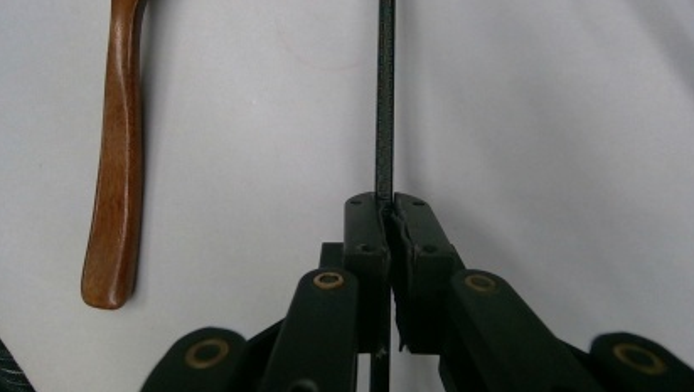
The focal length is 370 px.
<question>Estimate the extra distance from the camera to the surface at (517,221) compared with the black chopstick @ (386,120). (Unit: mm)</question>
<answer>32</answer>
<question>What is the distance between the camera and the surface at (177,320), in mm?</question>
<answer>129</answer>
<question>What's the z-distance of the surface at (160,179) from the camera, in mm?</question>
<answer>128</answer>
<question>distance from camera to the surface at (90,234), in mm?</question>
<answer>125</answer>
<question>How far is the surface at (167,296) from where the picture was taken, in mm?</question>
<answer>130</answer>
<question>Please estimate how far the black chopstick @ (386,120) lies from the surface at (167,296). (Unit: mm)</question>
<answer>100</answer>
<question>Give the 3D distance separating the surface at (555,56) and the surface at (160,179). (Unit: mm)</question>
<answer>139</answer>
